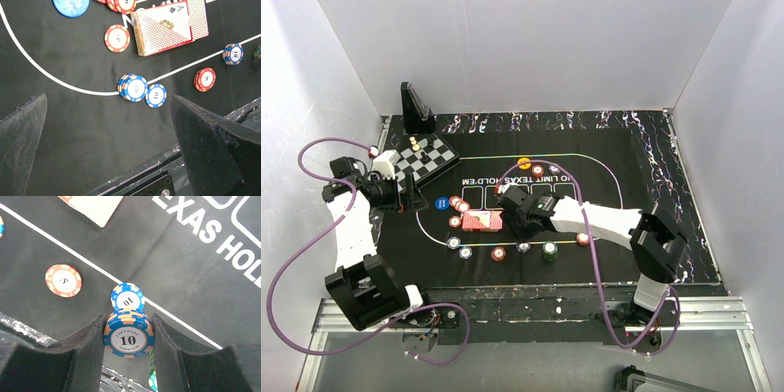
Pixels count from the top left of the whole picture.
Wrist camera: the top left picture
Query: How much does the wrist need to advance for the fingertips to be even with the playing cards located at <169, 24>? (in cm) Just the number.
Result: 17.8
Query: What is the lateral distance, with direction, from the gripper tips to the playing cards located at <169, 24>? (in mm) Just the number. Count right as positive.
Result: 88
